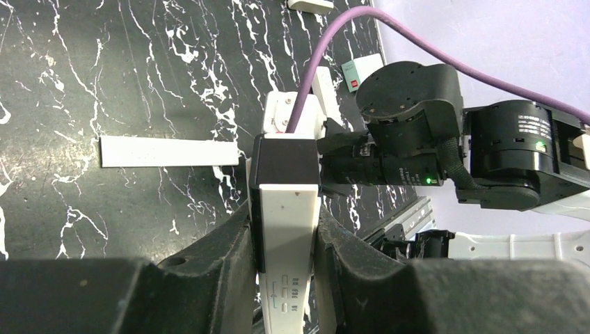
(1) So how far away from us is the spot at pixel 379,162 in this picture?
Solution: About 28.3 cm.
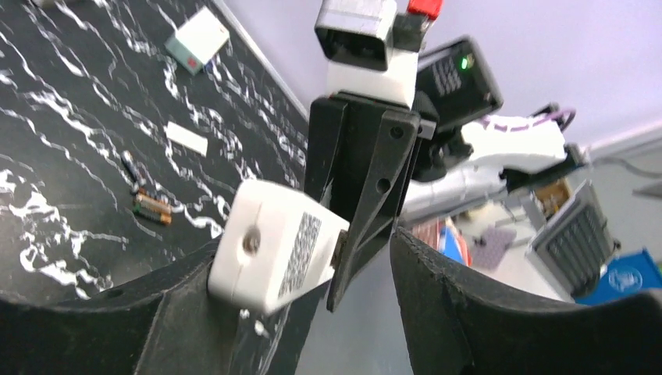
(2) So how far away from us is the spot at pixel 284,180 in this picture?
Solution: About 62.0 cm.
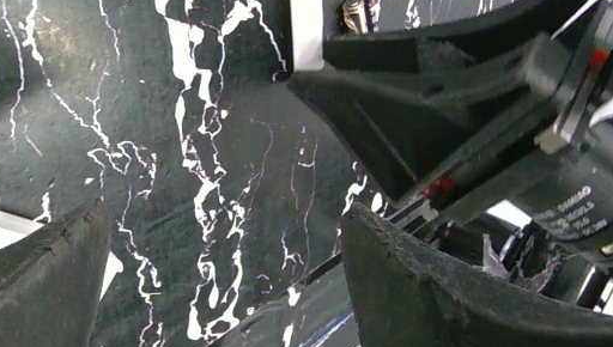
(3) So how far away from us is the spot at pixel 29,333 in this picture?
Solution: About 8.5 cm.
